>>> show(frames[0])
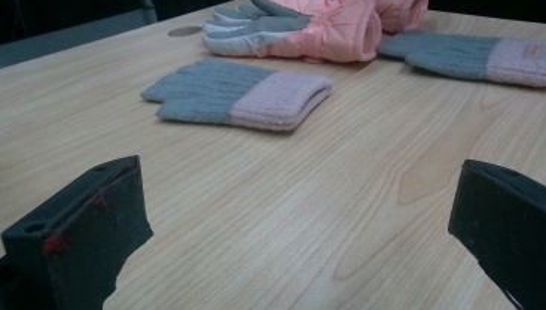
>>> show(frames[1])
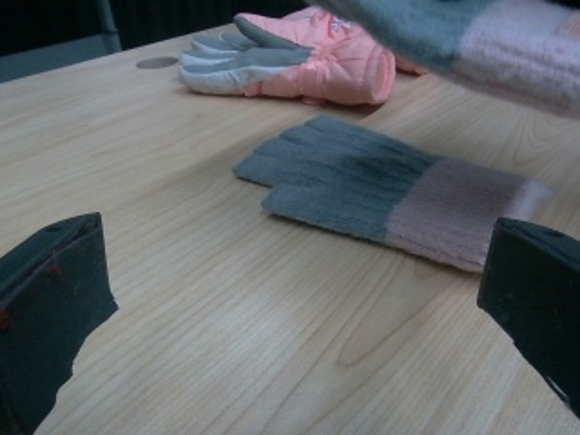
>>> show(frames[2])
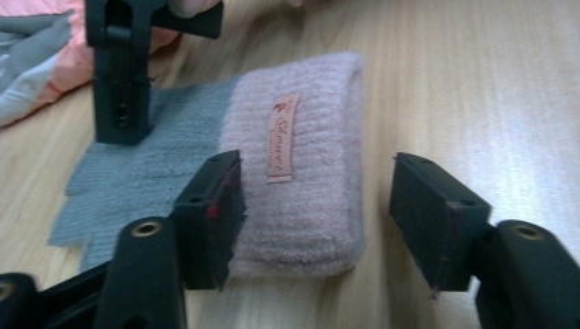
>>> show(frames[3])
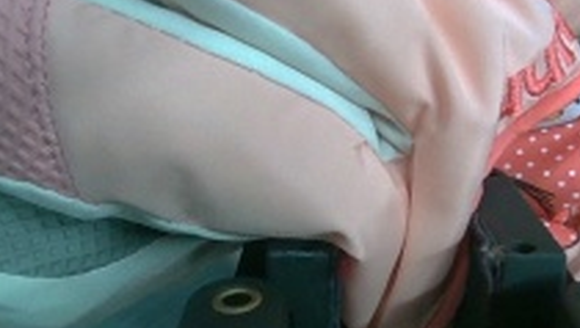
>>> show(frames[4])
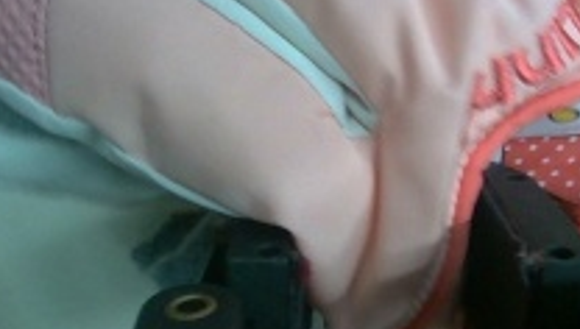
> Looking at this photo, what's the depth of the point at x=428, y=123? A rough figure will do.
79 mm
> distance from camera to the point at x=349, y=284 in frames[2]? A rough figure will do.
106 mm
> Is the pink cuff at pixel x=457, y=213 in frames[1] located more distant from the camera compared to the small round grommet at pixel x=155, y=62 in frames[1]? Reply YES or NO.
NO
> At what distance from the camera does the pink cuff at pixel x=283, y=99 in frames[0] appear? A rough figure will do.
243 mm
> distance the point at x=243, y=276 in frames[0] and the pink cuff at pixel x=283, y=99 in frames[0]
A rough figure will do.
140 mm
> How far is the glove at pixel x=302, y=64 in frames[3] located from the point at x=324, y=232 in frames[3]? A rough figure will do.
23 mm
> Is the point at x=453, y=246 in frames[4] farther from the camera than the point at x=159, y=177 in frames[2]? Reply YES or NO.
NO
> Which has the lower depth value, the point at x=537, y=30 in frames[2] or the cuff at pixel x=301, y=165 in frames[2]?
the cuff at pixel x=301, y=165 in frames[2]
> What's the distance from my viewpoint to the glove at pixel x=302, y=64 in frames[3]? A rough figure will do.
77 mm
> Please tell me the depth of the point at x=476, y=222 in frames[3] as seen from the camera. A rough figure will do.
83 mm
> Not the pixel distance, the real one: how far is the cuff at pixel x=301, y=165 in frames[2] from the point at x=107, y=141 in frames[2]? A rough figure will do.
108 mm
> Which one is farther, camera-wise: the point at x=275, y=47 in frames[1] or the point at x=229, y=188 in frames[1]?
the point at x=275, y=47 in frames[1]
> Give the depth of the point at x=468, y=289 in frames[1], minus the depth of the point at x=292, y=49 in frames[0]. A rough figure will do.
-156 mm
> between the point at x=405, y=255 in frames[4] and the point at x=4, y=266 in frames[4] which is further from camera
the point at x=4, y=266 in frames[4]
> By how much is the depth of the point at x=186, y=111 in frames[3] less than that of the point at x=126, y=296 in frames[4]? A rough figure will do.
86 mm
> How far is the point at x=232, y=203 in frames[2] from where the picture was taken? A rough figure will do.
85 mm
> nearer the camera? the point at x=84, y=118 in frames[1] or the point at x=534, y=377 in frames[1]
the point at x=534, y=377 in frames[1]
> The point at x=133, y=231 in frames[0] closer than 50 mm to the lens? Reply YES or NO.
NO
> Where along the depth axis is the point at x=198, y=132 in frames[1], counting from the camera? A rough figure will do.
300 mm
